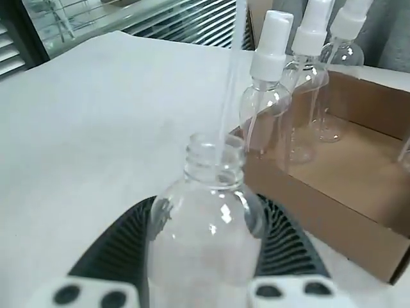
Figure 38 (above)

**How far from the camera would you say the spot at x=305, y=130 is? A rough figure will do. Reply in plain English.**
It's roughly 33 cm from the lens.

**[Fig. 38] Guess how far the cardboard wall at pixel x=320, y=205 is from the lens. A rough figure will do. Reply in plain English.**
Estimated at 23 cm.

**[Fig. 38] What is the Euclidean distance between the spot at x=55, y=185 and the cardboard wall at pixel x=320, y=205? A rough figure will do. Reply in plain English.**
It's about 29 cm.

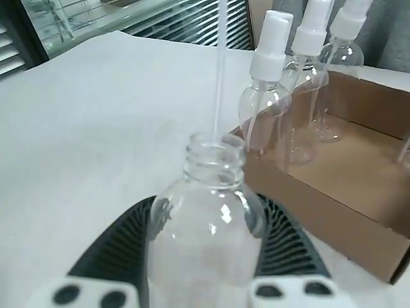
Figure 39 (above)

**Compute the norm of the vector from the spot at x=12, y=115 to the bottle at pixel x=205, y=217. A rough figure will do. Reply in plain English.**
I get 51 cm.

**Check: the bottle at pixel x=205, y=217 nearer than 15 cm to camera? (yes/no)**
yes

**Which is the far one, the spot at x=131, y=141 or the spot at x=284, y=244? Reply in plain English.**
The spot at x=131, y=141 is further away.

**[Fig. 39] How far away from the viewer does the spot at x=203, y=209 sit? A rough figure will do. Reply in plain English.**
Estimated at 10 cm.

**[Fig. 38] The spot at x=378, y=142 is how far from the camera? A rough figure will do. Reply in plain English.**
That's 32 cm.

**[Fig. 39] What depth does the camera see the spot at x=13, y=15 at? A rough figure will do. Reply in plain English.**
Its depth is about 63 cm.

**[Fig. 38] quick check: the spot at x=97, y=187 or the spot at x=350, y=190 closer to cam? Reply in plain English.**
Looks like the spot at x=350, y=190.

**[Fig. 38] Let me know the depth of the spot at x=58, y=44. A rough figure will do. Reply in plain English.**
Roughly 77 cm from the viewpoint.

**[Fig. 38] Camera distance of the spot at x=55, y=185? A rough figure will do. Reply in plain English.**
Its depth is about 33 cm.

